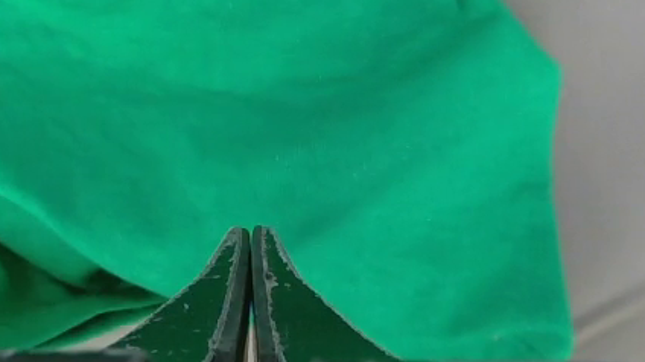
how far ahead along the gripper direction is the green fabric near x=99, y=29
Report lengths in cm. No need to be exact.
Answer: 9
